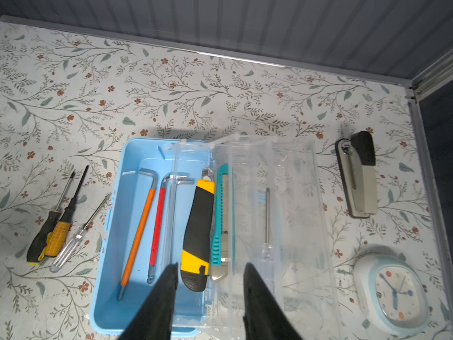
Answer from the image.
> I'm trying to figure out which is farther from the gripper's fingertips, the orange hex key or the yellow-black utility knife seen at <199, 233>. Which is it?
the orange hex key
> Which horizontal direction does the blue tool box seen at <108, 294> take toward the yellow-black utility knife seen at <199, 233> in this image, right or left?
right
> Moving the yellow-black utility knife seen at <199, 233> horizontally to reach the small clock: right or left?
right
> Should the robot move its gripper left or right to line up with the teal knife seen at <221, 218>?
right
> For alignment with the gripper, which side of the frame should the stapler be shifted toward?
left
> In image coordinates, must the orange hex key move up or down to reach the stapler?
up
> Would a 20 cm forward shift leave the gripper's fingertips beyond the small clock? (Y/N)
Y
